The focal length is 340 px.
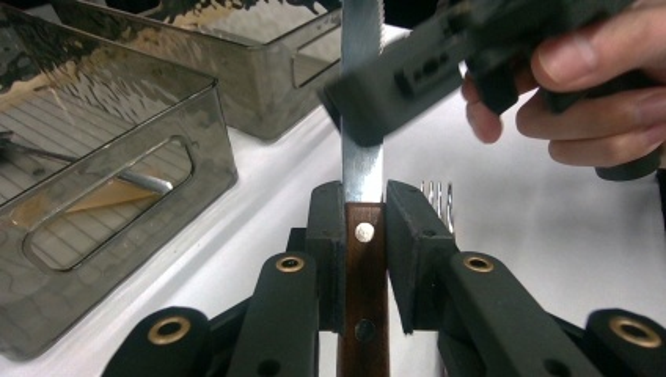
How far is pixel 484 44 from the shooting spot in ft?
0.338

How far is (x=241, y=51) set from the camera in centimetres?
22.6

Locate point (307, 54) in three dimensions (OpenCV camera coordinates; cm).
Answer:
(-2.0, -10.4, 26.4)

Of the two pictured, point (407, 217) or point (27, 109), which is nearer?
point (407, 217)

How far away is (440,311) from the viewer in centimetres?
7.3

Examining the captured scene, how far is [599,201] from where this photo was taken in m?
0.234

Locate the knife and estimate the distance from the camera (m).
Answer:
[362,157], 0.094 m

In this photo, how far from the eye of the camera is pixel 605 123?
143 mm

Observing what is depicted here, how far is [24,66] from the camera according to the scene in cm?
31.0

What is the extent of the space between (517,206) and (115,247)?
0.801 feet

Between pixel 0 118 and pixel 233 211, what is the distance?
244 mm

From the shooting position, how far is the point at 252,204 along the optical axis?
0.229 metres

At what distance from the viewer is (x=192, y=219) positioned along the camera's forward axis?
21.6 cm

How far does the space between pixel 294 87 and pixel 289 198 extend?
0.093 metres

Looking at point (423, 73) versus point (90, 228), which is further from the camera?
point (90, 228)

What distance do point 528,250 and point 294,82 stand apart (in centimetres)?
20.0

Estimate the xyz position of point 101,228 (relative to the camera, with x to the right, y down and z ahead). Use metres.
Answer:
(-0.144, 0.025, 0.210)

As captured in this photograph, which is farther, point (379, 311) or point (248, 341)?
point (379, 311)
